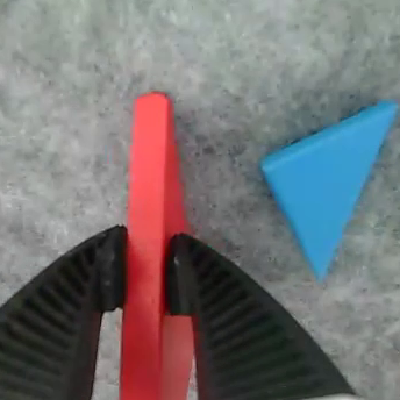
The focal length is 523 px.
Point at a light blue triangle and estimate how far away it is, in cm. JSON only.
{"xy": [324, 182], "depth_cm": 12.7}
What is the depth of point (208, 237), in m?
0.142
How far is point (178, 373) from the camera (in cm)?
13.3
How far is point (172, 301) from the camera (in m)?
0.113
